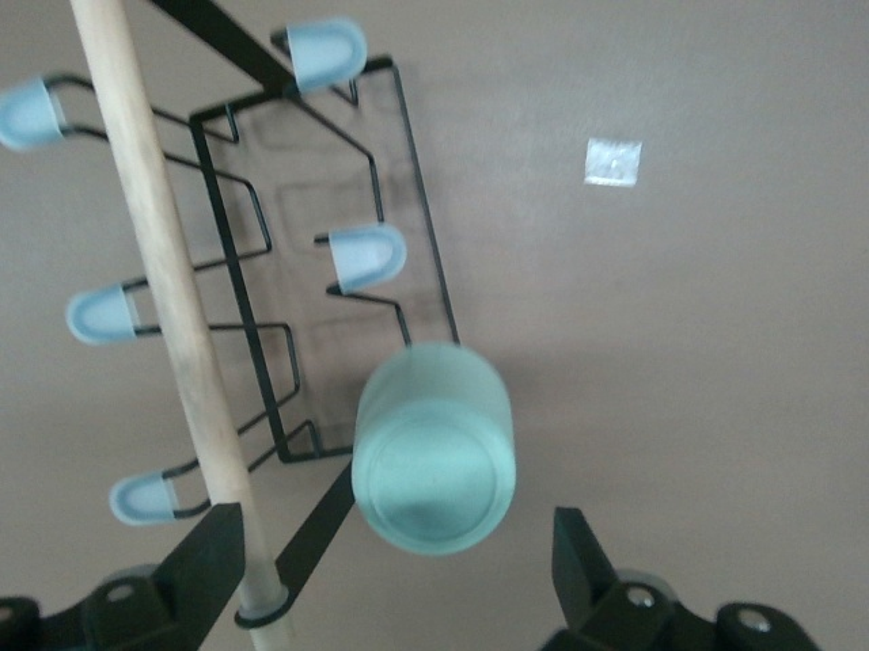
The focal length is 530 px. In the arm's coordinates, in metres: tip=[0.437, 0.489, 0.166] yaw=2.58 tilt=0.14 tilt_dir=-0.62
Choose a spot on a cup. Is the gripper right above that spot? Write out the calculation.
Cup: at (435, 455)
Going straight down, the gripper lands at: (411, 499)
Gap right in the picture ≈ 0.009 m
Gap up in the picture ≈ 0.015 m
Picture right, in the arm's axes = (cos(yaw), sin(yaw)) = (cos(2.58), sin(2.58)) = (-0.846, 0.533)
Picture up, in the arm's axes = (-sin(yaw), cos(yaw)) = (-0.533, -0.846)
Move = gap right × picture right + gap up × picture up = 0.009 × (-0.846, 0.533) + 0.015 × (-0.533, -0.846) = (-0.016, -0.008) m
Goal = tip + move = (0.437, 0.489) + (-0.016, -0.008) = (0.421, 0.481) m
Distance to move = √((-0.016)² + (-0.008)²) = 0.018 m
Lined up (within 0.02 m)? 0.018 < 0.02, so yes
